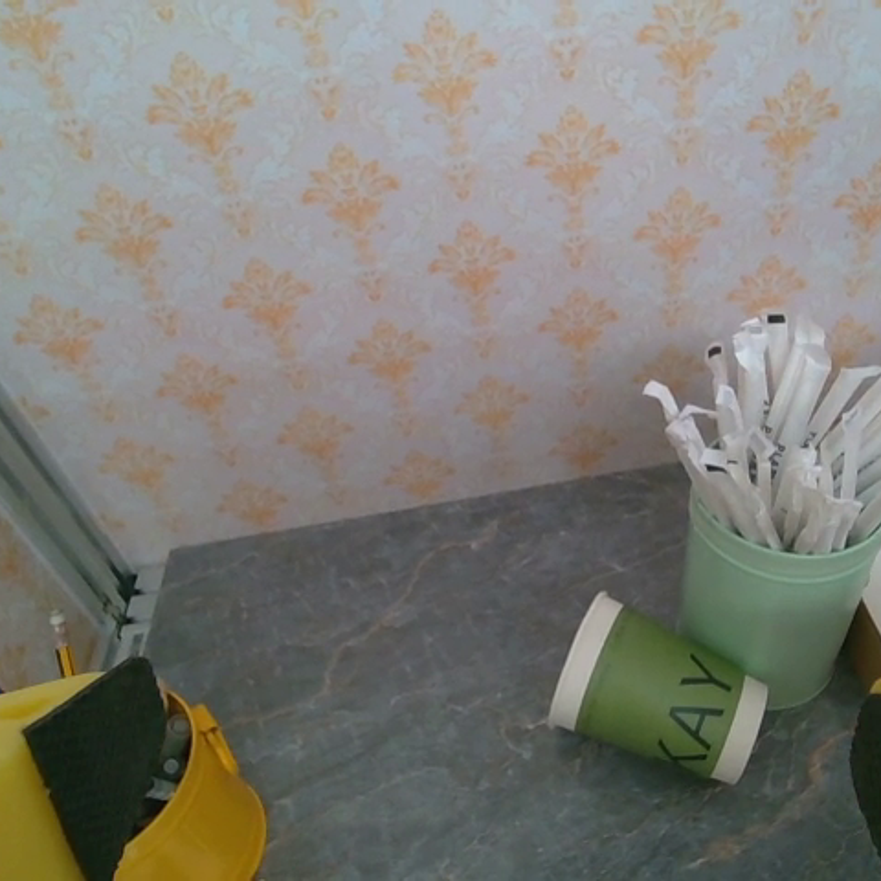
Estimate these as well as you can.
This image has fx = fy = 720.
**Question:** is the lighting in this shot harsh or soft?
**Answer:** soft and a bit dim

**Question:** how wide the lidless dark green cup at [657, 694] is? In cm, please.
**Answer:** 7.3

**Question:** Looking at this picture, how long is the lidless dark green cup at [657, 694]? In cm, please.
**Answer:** 11.2

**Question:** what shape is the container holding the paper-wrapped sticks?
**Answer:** a round cylinder, like a bucket

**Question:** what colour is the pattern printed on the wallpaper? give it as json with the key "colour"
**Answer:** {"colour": "orange"}

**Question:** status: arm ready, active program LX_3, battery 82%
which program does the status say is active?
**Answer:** LX_3

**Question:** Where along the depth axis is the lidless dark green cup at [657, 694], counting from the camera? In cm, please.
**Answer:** 40.7

